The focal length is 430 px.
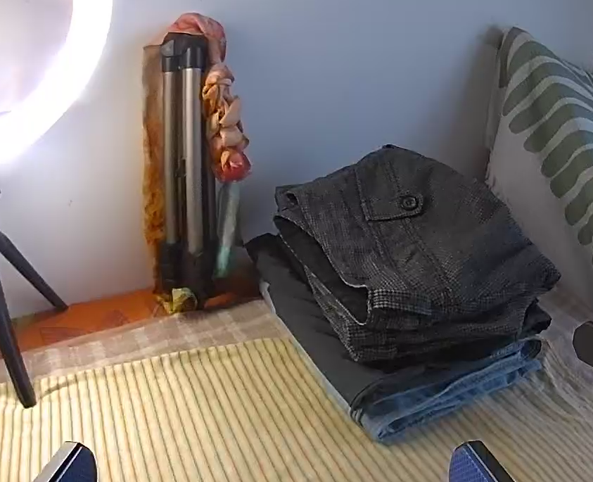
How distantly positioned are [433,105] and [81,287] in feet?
1.89

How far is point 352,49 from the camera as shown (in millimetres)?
539

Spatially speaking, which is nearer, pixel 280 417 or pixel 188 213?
pixel 280 417

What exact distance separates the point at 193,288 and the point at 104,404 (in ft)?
0.54

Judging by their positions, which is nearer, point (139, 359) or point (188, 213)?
point (139, 359)

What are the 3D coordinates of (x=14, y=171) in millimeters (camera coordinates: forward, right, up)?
(375, -286, 85)

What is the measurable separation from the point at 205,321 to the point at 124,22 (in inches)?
12.98

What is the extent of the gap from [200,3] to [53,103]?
0.20 meters

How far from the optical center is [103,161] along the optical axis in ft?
1.40

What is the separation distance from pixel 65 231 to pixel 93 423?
0.745 feet

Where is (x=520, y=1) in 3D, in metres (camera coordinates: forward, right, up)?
(0.670, 0.432, 0.489)

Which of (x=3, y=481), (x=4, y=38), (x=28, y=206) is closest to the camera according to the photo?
(x=3, y=481)

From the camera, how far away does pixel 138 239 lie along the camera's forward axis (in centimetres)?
48.0

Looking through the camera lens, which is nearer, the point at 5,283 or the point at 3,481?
the point at 3,481

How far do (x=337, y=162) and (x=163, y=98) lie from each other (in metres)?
0.26

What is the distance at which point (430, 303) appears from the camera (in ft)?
1.03

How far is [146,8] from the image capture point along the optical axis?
38.6 cm

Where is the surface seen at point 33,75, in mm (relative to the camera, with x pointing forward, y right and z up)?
(330, -238, 167)

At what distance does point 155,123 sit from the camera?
429 millimetres

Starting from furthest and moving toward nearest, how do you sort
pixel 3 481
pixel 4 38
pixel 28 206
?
pixel 28 206 → pixel 4 38 → pixel 3 481

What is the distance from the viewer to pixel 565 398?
35.9 cm

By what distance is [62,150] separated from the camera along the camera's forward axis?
39.8 cm

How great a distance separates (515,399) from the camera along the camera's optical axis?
356 millimetres
